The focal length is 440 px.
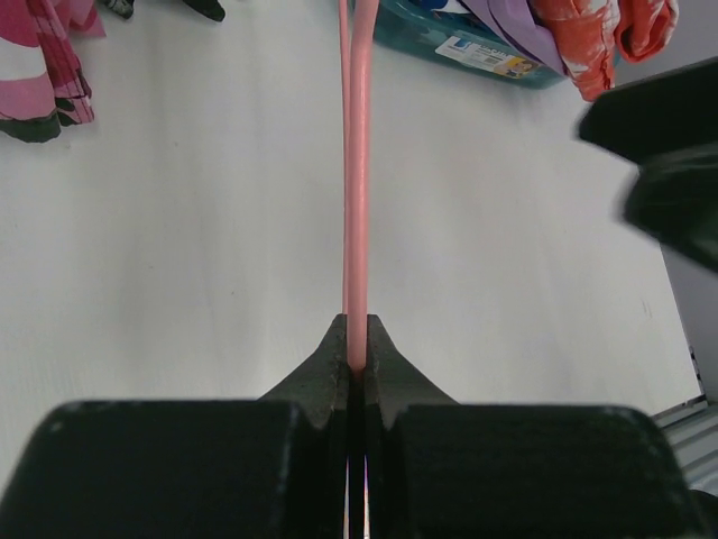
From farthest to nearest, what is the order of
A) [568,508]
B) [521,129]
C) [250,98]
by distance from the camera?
[521,129]
[250,98]
[568,508]

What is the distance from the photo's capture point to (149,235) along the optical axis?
0.36 metres

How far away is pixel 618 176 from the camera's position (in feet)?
2.02

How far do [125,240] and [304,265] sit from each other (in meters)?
0.15

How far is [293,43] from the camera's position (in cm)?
45.4

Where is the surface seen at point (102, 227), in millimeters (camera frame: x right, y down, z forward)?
(-209, -30, 352)

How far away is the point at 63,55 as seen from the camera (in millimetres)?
276

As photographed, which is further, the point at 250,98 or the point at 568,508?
the point at 250,98

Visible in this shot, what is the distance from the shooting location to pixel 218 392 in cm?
36.0

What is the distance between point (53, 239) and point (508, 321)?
441 millimetres

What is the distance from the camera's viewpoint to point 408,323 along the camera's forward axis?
442 mm

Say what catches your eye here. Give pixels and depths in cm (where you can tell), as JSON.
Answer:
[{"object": "teal bin", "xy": [482, 55], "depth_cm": 49.2}, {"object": "hanger", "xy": [358, 168]}]

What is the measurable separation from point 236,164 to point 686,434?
648mm

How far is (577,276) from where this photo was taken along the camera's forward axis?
21.48 inches

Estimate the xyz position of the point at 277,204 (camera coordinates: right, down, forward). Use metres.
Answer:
(-0.078, -0.057, 0.413)

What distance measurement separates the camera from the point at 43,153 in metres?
0.35

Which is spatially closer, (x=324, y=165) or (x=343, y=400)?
(x=343, y=400)

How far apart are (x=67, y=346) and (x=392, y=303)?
0.910ft
